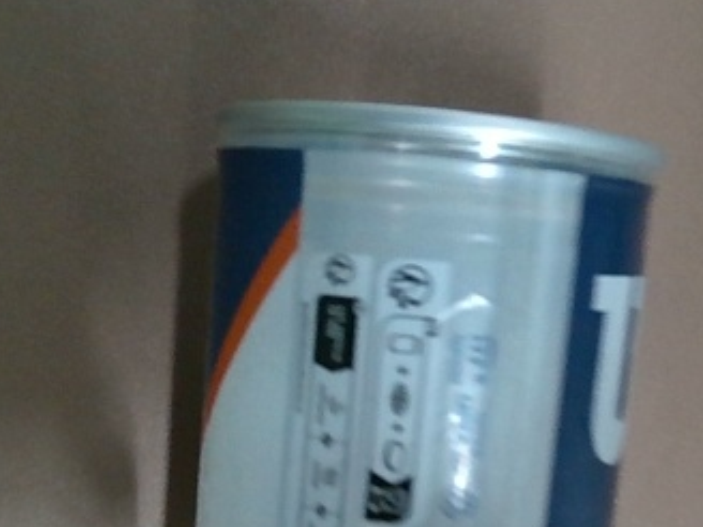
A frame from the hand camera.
Query: Tell me if the can near 404,506 is nearer to the camera than 0.2 m.
Result: Yep.
Query: For the spot at 84,163 and the spot at 412,348, which is farther from the camera?
Result: The spot at 84,163.
Query: Depth of the spot at 374,22 from the viewer (m)?
Result: 0.183 m.
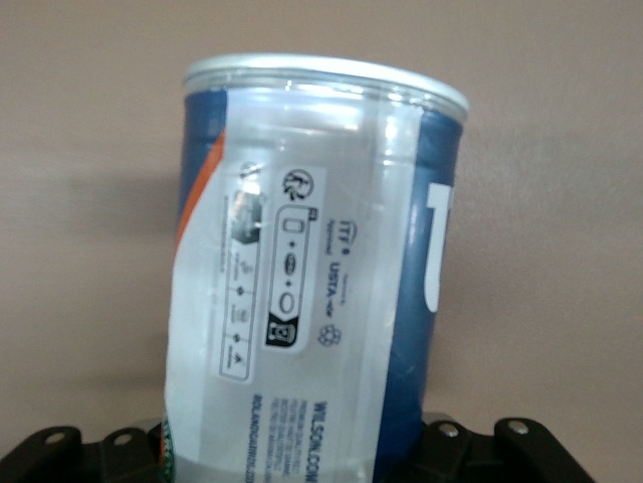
Query: Tell me if the can near 310,281 is nearer to the camera than 0.1 m.
Result: Yep.
Query: For the spot at 592,113 and the spot at 147,403, which is farther from the camera?
Result: The spot at 147,403.
Query: Depth of the spot at 579,68 from the viewer (m)?
Result: 0.163 m.
